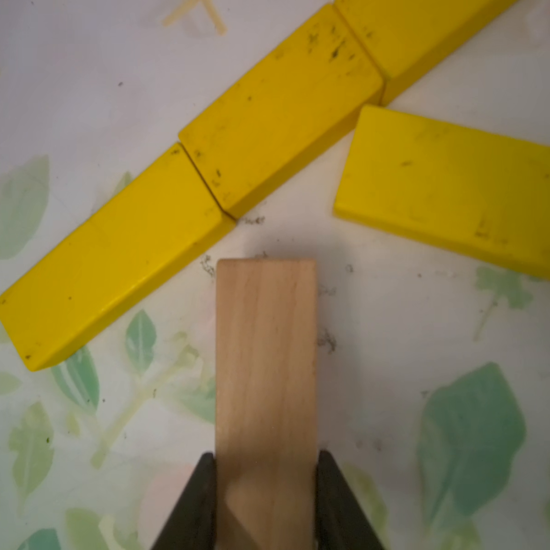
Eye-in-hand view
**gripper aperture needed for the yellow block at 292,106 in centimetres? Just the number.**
3.3

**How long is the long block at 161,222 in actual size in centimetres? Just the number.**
9.0

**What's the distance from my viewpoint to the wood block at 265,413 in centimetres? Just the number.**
8.6

